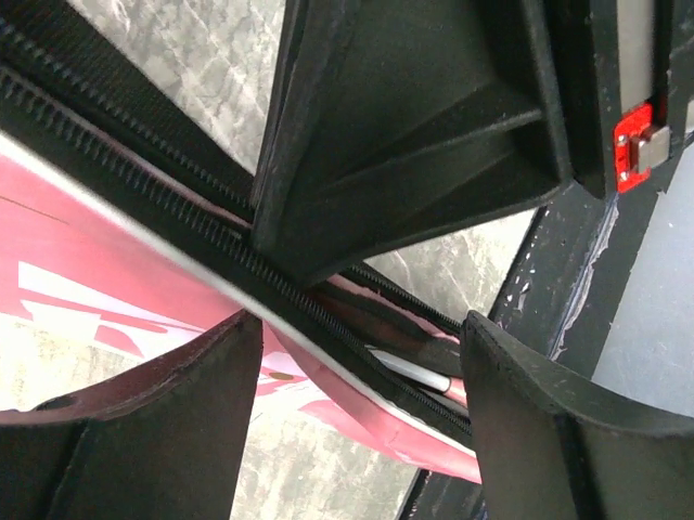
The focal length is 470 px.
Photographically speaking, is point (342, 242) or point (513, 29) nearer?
point (513, 29)

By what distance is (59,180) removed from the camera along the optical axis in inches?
3.58

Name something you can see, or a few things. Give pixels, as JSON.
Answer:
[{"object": "bag", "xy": [87, 244]}]

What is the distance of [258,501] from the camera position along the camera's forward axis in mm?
291

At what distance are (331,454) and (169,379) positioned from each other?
9.61 inches

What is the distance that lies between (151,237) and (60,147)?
0.074 feet

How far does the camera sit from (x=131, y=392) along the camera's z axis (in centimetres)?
8.4

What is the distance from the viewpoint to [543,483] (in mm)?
71

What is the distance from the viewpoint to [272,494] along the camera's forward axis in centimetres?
29.5

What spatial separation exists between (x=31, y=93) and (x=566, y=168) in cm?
10.3

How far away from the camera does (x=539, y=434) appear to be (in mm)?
73

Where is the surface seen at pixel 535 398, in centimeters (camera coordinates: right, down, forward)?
(3.3, 2.4, 7.9)

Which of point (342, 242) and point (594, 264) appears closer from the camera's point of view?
point (342, 242)

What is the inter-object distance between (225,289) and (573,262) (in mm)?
357

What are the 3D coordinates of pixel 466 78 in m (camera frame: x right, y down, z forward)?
(0.024, -0.036, 0.091)

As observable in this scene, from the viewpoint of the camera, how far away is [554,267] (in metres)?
0.383

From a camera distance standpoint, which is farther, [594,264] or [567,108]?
[594,264]

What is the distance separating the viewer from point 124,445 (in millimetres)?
71
